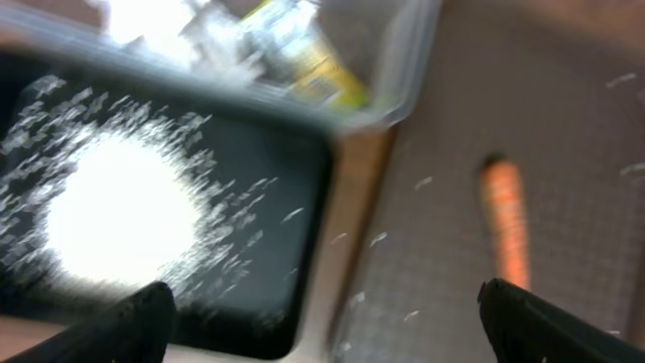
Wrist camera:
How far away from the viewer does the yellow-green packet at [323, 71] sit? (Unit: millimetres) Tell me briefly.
Roughly 288mm.
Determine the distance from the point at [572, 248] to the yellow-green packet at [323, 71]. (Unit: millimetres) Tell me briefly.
roughly 303mm
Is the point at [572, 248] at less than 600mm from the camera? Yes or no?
yes
